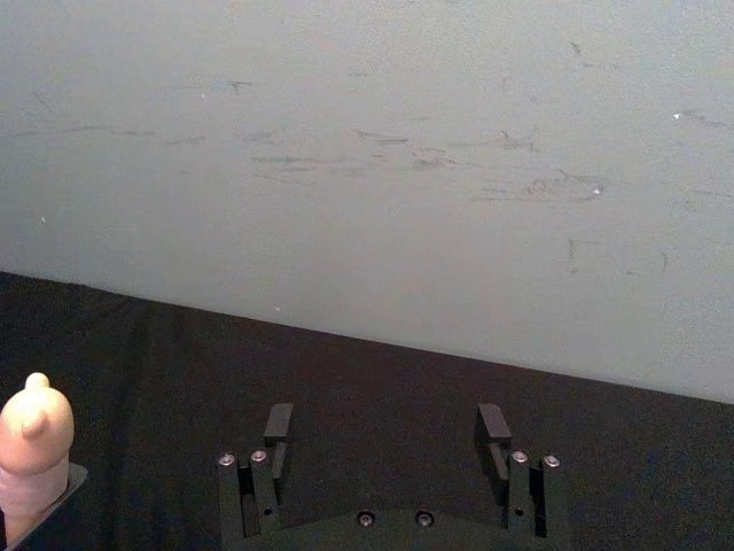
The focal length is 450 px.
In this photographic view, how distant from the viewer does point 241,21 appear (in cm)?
34.1

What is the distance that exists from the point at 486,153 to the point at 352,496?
249 millimetres

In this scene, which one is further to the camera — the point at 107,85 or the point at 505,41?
the point at 107,85

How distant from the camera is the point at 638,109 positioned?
287 millimetres

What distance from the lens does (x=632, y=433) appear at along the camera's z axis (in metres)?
0.314

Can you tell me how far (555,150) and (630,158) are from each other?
4.8 centimetres

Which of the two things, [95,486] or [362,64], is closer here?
[95,486]

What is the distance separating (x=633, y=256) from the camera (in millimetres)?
325

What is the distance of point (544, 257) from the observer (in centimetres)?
34.5

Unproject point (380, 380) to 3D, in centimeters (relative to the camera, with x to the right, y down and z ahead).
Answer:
(1.3, 8.4, 36.4)

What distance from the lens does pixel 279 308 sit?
446 millimetres

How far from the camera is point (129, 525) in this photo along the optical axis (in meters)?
0.256

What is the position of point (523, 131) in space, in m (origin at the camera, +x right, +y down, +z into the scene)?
(0.111, -0.100, 0.313)

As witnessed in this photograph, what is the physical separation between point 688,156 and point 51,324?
1.811 feet

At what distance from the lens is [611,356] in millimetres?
362

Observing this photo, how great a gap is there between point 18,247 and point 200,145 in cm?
30.9

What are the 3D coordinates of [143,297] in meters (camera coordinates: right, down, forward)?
(-0.245, 0.025, 0.500)

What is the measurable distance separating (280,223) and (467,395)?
0.216 m

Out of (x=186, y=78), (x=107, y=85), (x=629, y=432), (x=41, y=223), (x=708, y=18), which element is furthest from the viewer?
(x=41, y=223)

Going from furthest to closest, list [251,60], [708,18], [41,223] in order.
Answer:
[41,223] → [251,60] → [708,18]

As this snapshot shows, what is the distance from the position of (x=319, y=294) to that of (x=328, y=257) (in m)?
0.040

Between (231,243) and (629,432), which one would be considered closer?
(629,432)

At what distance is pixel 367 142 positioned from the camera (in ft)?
1.150
